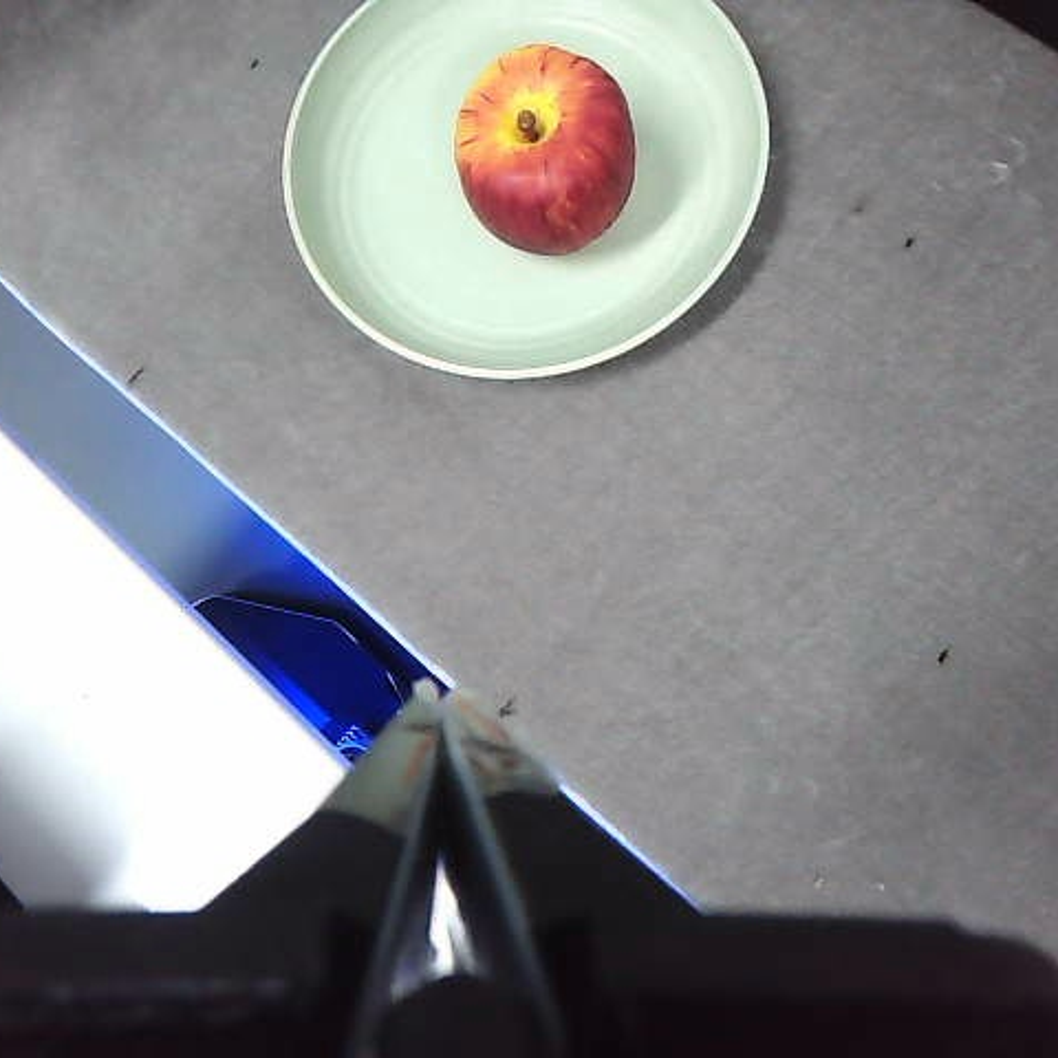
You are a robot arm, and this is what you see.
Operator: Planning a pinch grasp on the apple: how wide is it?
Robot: 6.8 cm
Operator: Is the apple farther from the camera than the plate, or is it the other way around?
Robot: the plate
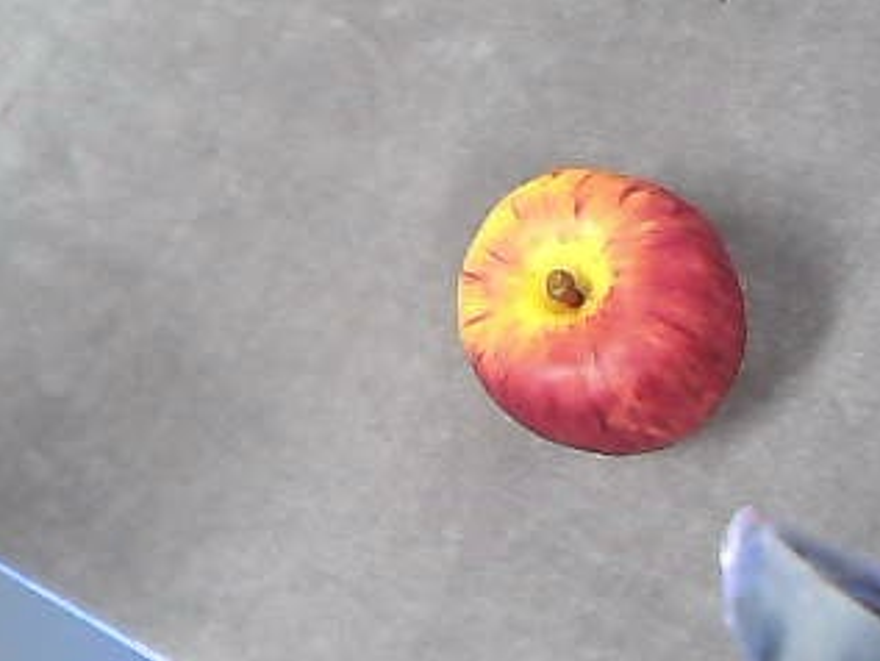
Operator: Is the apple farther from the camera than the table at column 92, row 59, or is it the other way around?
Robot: the table
